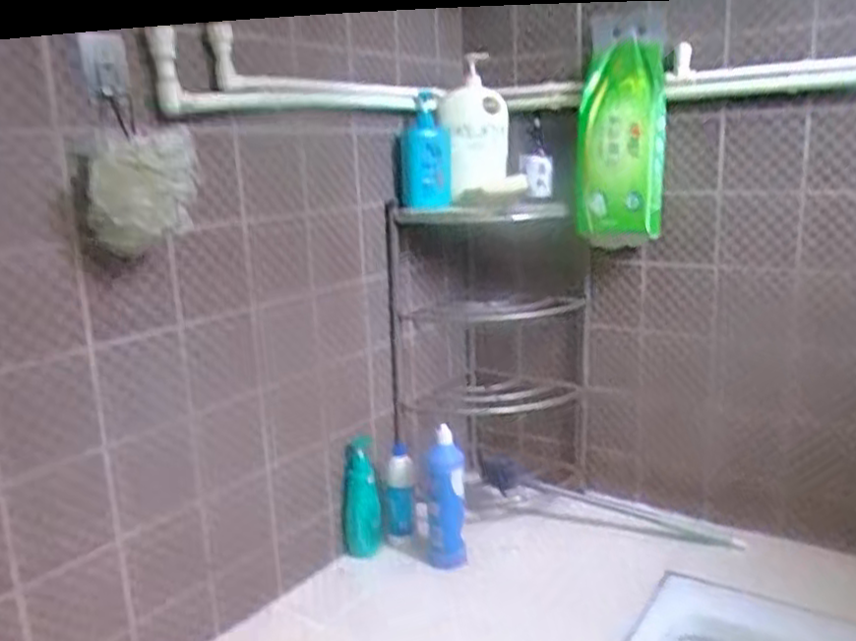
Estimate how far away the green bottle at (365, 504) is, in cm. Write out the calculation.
Edges: (362, 436), (362, 558)
Physical size ≈ 25.3 cm
Apparent size = 558 − 436 = 122 px
Focal length ≈ 740 px
Depth = focal length × physical size / apparent size = 740 × 25.3 / 122 = 153.5 cm
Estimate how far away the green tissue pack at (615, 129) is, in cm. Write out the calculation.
Edges: (625, 37), (616, 249)
Physical size ≈ 39.8 cm
Apparent size = √((625 − 616)² + (249 − 37)²) = 212 px
Depth = focal length × physical size / apparent size = 740 × 39.8 / 212 = 138.9 cm
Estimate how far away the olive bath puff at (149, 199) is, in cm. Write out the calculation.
Edges: (140, 133), (140, 255)
Physical size ≈ 16.6 cm
Apparent size = 255 − 133 = 122 px
Depth = focal length × physical size / apparent size = 740 × 16.6 / 122 = 100.7 cm
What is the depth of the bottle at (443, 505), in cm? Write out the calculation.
Edges: (444, 423), (447, 569)
Physical size ≈ 29.3 cm
Apparent size = √((447 − 444)² + (569 − 423)²) = 146 px
Depth = focal length × physical size / apparent size = 740 × 29.3 / 146 = 148.5 cm
